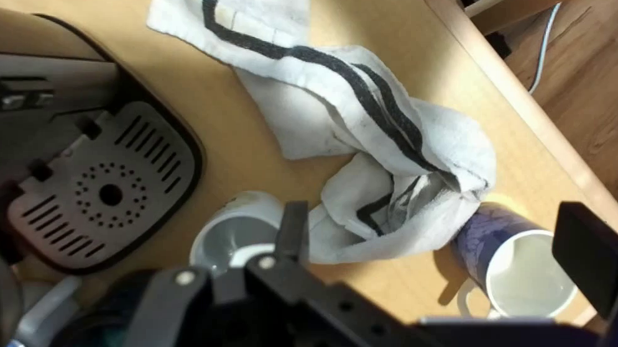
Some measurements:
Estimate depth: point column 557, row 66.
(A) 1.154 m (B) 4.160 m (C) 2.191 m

(A)

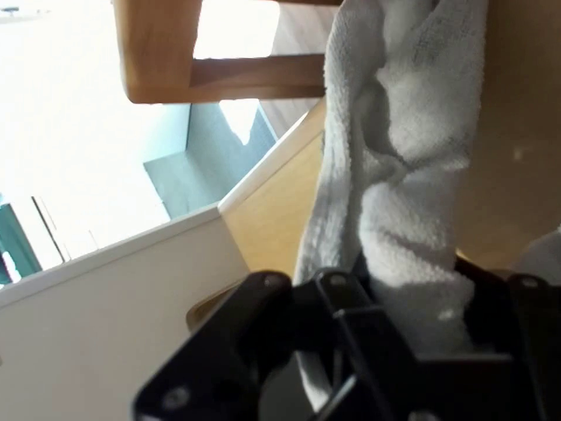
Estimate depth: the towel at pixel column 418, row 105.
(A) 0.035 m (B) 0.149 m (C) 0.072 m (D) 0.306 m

(B)

